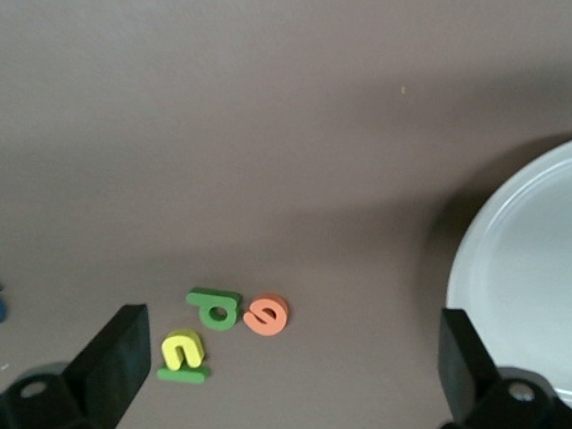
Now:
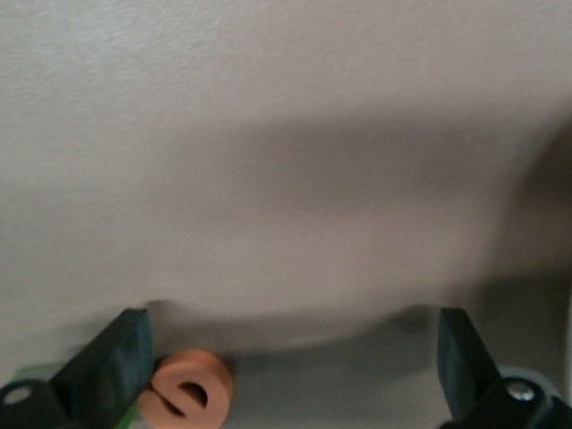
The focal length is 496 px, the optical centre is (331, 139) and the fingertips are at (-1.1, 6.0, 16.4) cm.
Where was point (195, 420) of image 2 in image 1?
[271, 326]
